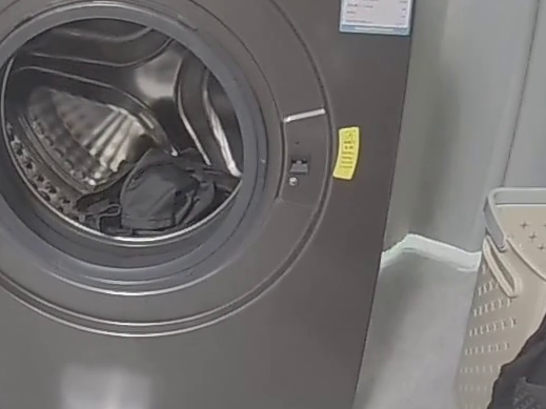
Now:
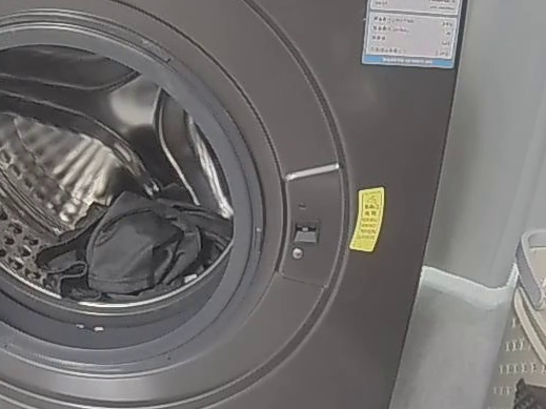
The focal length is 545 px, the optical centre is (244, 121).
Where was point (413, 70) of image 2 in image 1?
[378, 37]
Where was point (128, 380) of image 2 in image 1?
[154, 297]
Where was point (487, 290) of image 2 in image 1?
[467, 254]
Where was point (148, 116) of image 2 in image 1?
[168, 90]
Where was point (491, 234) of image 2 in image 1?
[470, 201]
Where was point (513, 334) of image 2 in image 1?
[484, 279]
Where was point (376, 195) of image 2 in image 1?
[352, 133]
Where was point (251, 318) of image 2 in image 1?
[257, 237]
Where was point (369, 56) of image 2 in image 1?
[345, 26]
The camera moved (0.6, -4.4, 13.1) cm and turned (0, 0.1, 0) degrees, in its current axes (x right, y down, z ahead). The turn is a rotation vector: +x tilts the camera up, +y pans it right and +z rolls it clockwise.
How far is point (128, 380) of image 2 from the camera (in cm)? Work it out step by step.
Same point in image 1: (154, 297)
Lens distortion: too large to triangulate
Depth ≈ 48.1 cm
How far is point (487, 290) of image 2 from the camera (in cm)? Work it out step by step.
Same point in image 1: (467, 254)
Lens distortion: too large to triangulate
Depth ≈ 108.8 cm
